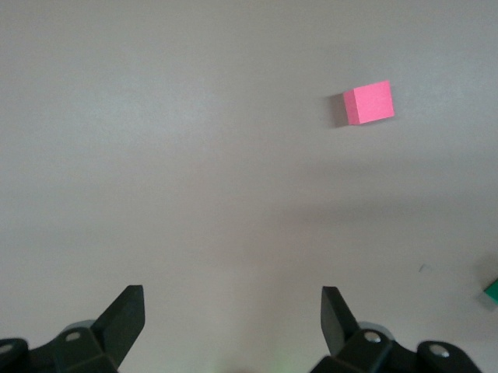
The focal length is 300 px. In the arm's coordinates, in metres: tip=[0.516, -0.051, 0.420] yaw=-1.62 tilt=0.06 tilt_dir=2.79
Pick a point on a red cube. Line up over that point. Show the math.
Red cube: at (369, 103)
Spot straight below the gripper: (250, 190)
Error right in the picture ≈ 0.203 m
Error up in the picture ≈ 0.150 m
Picture right, in the arm's axes = (cos(yaw), sin(yaw)) = (cos(-1.62), sin(-1.62)) = (-0.049, -0.999)
Picture up, in the arm's axes = (-sin(yaw), cos(yaw)) = (0.999, -0.049)
Move = error right · picture right + error up · picture up = 0.203 · (-0.049, -0.999) + 0.150 · (0.999, -0.049) = (0.140, -0.210) m
New position = tip + move = (0.516, -0.051) + (0.140, -0.210) = (0.656, -0.261) m
Length of the move = √(0.140² + (-0.210)²) = 0.252 m
Lined up to begin with (within 0.02 m)? 0.252 ≥ 0.02, so no
